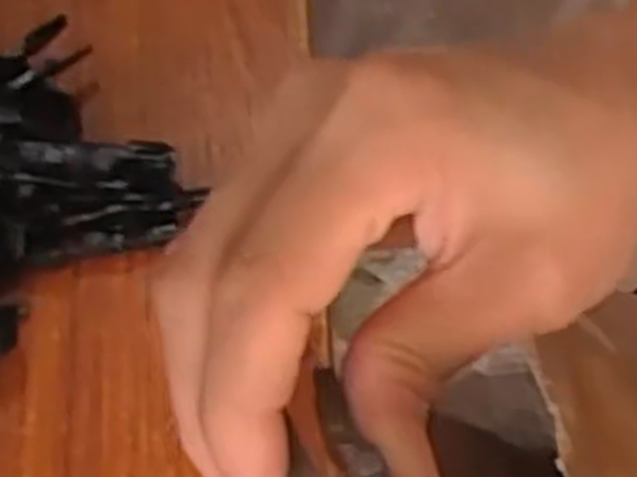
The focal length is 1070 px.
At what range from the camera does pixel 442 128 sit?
182 millimetres

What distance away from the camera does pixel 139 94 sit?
30.4cm

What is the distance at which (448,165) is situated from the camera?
0.18 meters

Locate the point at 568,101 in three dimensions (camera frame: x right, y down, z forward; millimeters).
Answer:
(46, -25, 197)

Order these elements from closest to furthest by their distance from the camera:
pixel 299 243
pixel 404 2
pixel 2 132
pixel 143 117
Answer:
pixel 299 243 → pixel 2 132 → pixel 143 117 → pixel 404 2

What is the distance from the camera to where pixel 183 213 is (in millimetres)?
280

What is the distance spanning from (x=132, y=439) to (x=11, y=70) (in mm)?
110

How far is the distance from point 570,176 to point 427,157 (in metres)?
0.03

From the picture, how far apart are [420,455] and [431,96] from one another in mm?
64

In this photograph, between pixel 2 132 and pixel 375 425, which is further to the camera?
pixel 2 132

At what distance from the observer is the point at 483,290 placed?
7.69 inches

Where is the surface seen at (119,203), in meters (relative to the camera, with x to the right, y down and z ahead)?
(-0.052, -0.009, 0.277)

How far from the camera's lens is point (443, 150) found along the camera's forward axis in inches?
7.18

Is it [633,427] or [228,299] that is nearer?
[228,299]

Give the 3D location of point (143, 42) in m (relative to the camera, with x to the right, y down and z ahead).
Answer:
(-0.051, -0.058, 0.310)

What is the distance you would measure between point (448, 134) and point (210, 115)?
13.3 centimetres

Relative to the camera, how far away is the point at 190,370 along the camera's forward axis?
0.609ft

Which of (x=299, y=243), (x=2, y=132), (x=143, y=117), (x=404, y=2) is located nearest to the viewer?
(x=299, y=243)

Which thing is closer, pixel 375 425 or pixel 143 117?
pixel 375 425

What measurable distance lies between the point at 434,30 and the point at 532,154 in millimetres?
691

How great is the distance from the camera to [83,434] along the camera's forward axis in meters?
0.26

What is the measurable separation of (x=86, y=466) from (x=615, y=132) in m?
0.15

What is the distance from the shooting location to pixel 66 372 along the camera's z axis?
26.9cm
